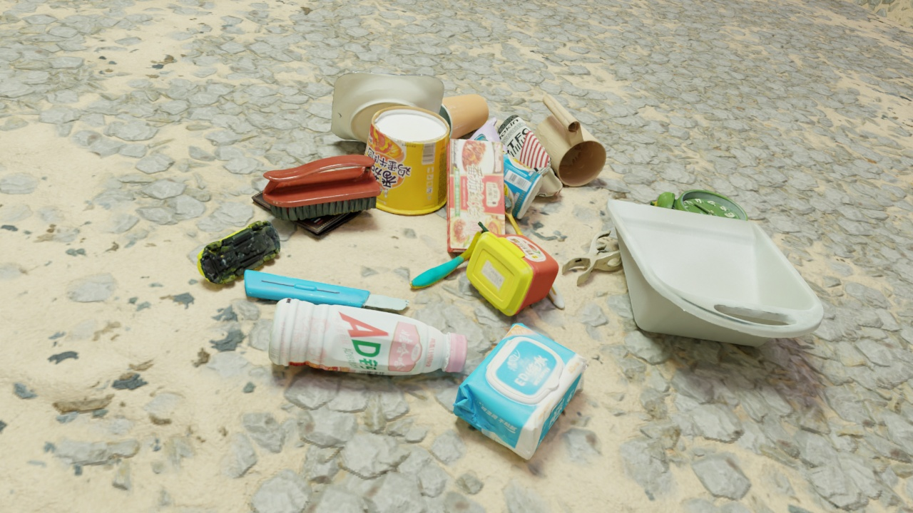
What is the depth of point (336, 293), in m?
0.74
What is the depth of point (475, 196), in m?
0.86
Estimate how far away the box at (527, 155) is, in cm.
103.8
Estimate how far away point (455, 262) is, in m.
0.80
